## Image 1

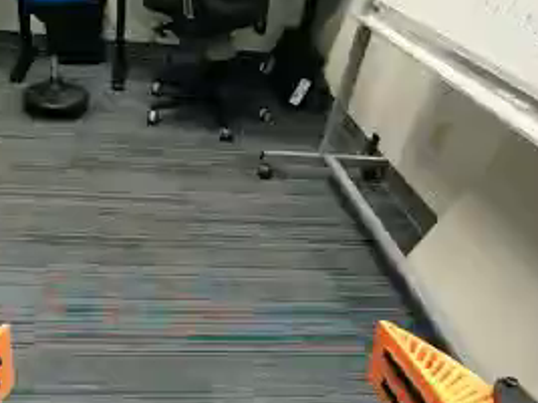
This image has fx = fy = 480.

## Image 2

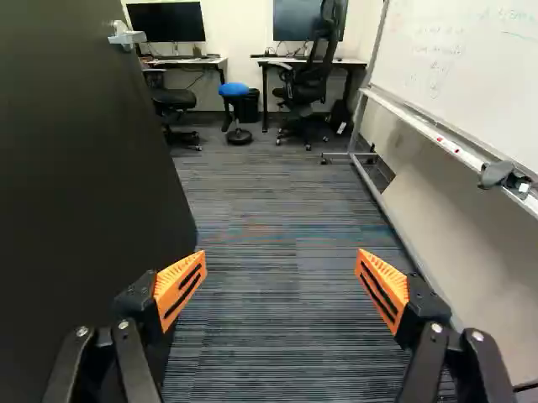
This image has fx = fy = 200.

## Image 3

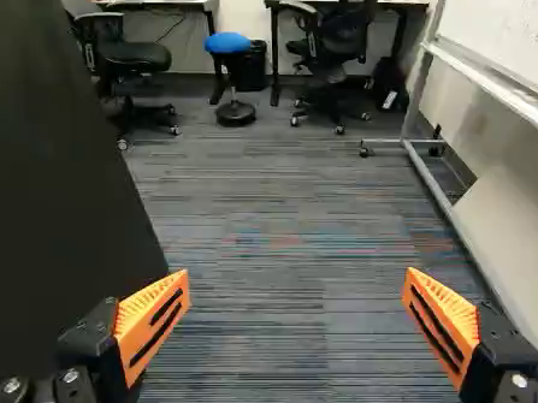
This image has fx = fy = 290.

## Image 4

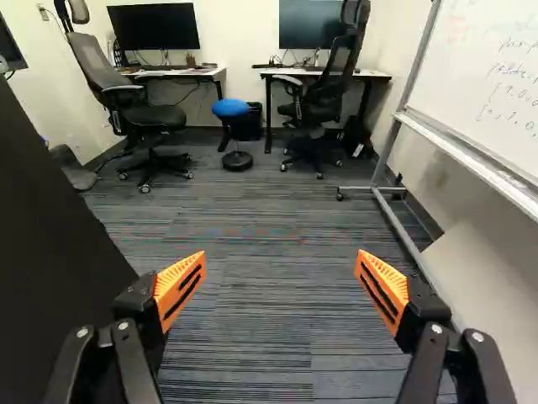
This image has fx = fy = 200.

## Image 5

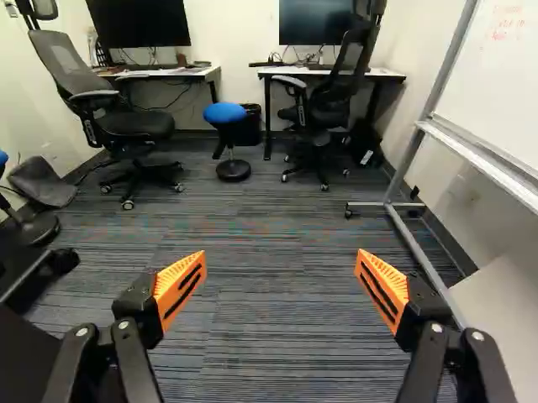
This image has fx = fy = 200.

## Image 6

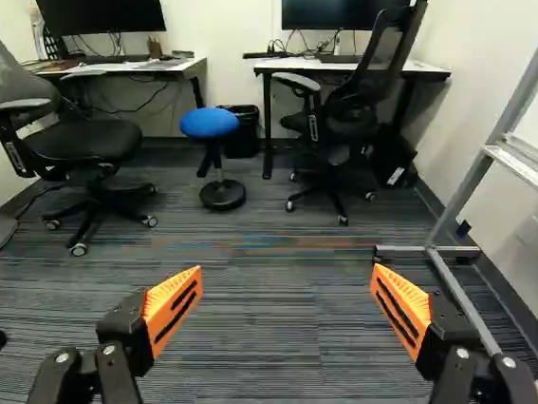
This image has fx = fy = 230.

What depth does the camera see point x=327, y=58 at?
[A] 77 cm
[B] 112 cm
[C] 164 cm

C

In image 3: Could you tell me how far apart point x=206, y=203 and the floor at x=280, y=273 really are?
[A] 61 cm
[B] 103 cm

A

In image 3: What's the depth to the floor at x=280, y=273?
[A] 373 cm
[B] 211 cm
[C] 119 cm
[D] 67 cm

C

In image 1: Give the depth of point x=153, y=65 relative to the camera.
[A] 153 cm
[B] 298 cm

B

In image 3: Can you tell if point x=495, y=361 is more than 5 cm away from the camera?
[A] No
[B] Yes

B

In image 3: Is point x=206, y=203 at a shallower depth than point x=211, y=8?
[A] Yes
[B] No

A

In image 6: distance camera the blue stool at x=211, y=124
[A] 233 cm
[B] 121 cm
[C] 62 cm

B

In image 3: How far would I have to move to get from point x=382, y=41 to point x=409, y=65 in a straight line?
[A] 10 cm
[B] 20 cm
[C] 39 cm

C

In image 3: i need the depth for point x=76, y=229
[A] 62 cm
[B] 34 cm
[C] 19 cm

A

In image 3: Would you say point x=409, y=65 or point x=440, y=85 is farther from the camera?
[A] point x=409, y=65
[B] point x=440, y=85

A

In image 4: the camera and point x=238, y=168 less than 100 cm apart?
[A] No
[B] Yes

A

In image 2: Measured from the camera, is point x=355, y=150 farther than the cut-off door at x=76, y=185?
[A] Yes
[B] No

A

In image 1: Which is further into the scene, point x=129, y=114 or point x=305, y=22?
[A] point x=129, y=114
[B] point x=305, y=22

B

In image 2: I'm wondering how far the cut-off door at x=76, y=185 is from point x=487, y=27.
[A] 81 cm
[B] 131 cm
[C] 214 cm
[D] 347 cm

B

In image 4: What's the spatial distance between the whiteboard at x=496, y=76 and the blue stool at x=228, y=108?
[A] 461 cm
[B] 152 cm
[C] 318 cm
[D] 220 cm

B

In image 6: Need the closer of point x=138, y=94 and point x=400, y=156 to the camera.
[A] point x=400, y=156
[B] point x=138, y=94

A

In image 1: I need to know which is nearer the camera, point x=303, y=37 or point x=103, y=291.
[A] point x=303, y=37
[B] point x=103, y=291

B

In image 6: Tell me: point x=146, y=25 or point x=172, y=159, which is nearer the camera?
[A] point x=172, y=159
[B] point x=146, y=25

B

